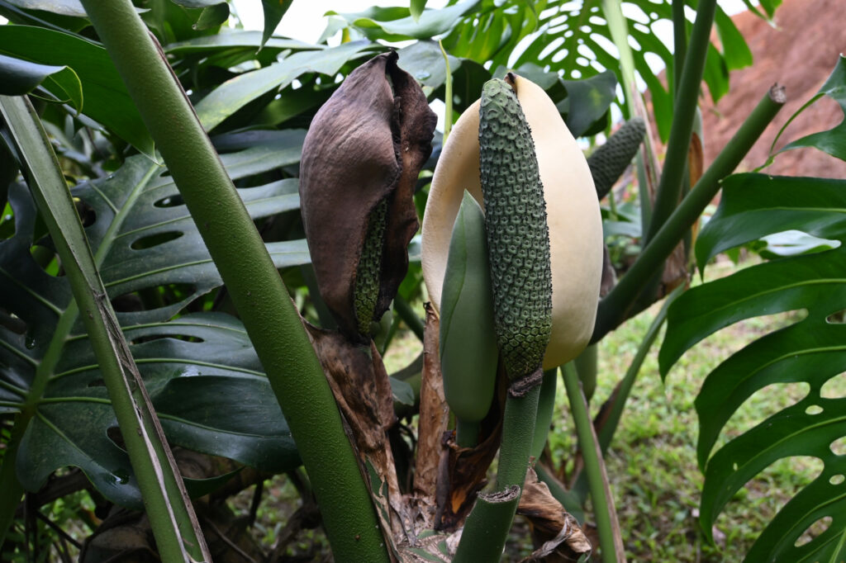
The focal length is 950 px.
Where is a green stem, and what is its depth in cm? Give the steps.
Location: (685, 215)
Edge pixels: (591, 340), (781, 89)
Apparent span = sqrt((781 - 591)^2 + (340 - 89)^2) = 315 px
Actual span ≈ 35.8 cm
Distance = focal length * actual span / apparent span = 950 * 35.8 / 315 = 108.0 cm
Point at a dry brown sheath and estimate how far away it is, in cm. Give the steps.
Location: (360, 178)
Edge pixels: (348, 338), (383, 54)
Apparent span = sqrt((383 - 348)^2 + (338 - 54)^2) = 286 px
Actual span ≈ 21.7 cm
Distance = focal length * actual span / apparent span = 950 * 21.7 / 286 = 72.1 cm
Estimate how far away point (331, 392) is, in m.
0.741
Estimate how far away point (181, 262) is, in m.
1.004
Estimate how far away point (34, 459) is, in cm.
87.9
